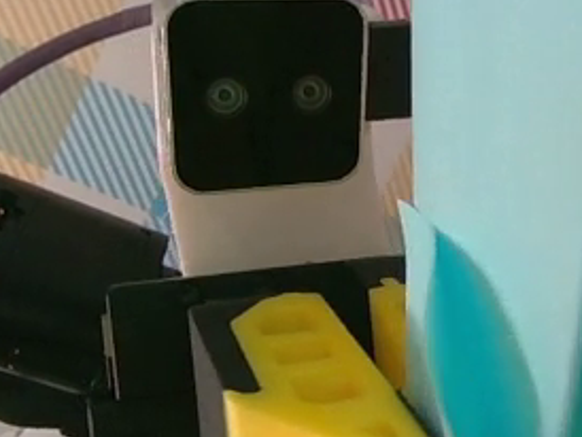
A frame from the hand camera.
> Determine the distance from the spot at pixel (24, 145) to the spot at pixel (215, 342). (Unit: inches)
about 22 inches
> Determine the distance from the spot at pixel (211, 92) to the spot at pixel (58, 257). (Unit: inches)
about 4 inches
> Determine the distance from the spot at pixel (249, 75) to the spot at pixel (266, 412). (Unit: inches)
about 3 inches
